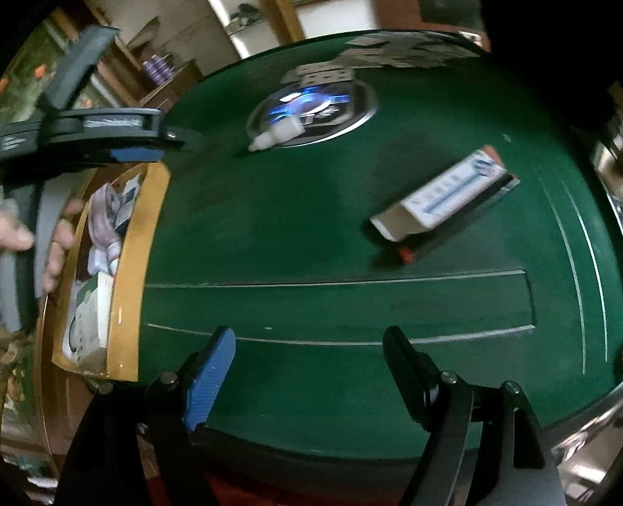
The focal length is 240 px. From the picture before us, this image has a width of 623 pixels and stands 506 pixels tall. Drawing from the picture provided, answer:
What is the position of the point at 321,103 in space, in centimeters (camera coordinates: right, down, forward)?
(1.5, -21.5, 29.7)

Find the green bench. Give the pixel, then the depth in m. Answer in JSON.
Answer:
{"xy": [311, 242], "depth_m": 0.204}

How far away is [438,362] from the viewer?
0.452 feet

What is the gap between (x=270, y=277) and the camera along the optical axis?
0.660 ft

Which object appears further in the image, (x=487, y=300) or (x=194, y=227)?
(x=194, y=227)

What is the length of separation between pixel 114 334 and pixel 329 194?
0.262 m

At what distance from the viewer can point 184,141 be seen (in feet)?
0.500

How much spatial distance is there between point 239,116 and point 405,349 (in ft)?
1.349

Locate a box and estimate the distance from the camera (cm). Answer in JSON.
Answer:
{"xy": [444, 195], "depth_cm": 16.9}

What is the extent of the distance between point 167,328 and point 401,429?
0.769ft

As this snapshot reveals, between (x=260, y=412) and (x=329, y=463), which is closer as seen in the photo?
(x=329, y=463)

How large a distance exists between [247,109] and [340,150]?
8.87 inches

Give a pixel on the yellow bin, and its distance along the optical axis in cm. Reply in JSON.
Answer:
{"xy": [131, 273], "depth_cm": 22.1}

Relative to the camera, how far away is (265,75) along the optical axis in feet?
1.365

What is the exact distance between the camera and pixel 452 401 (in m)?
0.055

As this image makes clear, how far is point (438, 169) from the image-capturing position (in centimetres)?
20.0

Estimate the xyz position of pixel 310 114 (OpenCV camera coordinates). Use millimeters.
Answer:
(-2, -190, 291)

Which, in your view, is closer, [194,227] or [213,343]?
[213,343]

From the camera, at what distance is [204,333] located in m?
0.197

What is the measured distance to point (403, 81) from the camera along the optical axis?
281 mm

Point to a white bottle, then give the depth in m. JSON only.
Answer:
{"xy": [276, 135], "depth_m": 0.258}
